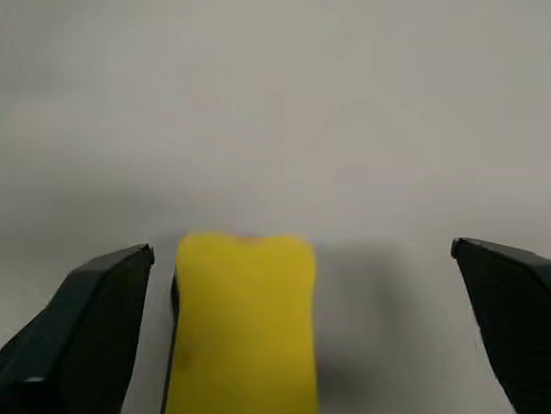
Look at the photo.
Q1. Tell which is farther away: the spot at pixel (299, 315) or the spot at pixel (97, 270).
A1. It would be the spot at pixel (299, 315).

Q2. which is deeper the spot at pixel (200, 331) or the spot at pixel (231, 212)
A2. Probably the spot at pixel (231, 212).

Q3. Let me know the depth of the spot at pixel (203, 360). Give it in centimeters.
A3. The depth is 9.0 cm.

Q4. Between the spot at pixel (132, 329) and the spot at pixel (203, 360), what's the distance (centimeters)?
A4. Best guess: 1.7 cm.

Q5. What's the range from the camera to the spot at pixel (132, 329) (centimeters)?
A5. Somewhere near 8.2 cm.

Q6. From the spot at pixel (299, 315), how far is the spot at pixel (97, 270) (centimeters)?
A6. 4.7 cm

